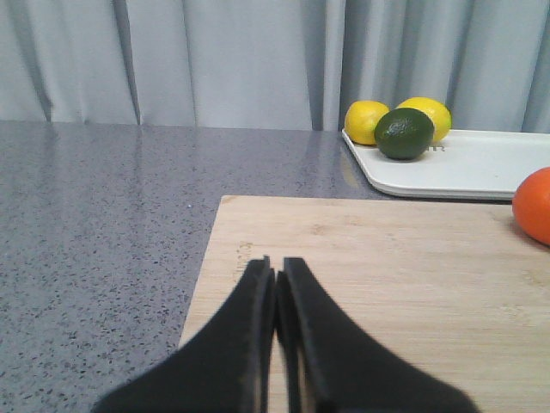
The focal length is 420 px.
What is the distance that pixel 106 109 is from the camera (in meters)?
0.667

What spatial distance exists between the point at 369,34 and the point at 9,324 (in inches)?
23.75

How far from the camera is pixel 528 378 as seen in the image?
0.193 m

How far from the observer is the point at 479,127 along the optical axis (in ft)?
2.371

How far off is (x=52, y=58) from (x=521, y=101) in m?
0.741

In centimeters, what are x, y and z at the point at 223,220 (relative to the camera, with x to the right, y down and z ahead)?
(-4.1, 2.6, 32.9)

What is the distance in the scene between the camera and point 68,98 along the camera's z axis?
662mm

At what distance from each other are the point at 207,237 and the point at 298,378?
10.34 inches

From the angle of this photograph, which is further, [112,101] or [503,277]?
[112,101]

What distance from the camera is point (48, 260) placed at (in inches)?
11.74

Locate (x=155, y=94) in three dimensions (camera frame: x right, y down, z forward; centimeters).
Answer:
(-18.7, -14.5, 65.9)

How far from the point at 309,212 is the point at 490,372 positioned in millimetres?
182

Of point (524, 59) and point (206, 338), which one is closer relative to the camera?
point (206, 338)

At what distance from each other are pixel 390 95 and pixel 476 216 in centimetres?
41.4

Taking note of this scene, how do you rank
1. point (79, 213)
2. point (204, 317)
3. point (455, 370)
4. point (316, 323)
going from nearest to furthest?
1. point (316, 323)
2. point (455, 370)
3. point (204, 317)
4. point (79, 213)

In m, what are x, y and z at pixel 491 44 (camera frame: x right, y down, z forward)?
(0.341, -0.226, 0.674)

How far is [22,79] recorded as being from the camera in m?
0.644

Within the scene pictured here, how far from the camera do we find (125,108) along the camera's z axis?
0.668 meters

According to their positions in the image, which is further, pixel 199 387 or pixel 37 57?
pixel 37 57

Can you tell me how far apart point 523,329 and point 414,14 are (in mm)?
585

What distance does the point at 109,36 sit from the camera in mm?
624

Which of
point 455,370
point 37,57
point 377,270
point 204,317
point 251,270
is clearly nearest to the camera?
point 251,270

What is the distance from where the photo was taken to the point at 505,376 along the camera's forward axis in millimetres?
194
